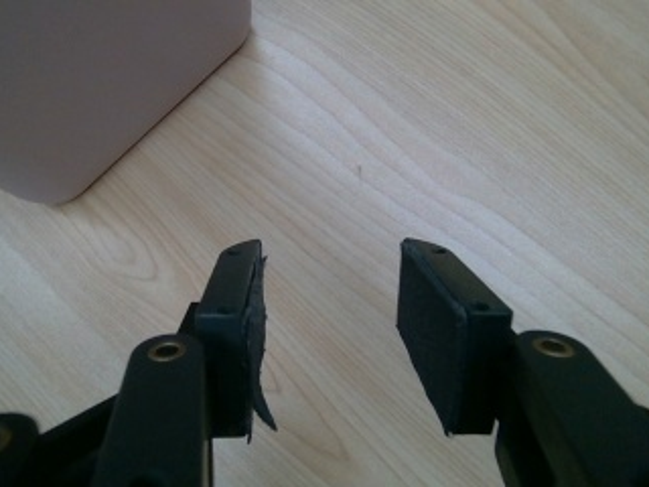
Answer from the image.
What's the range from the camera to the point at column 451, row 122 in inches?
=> Looks like 8.9 inches.
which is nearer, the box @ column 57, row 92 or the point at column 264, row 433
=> The box @ column 57, row 92 sits closer.
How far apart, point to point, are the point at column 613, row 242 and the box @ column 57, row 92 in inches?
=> I'd say 9.6 inches.
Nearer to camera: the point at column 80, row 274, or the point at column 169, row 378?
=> The point at column 169, row 378 sits closer.
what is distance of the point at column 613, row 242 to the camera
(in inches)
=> The depth is 8.5 inches.
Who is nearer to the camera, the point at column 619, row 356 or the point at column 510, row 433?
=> The point at column 510, row 433 is the nearer one.
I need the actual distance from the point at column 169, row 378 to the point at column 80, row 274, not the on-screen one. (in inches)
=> 6.6 inches or so.
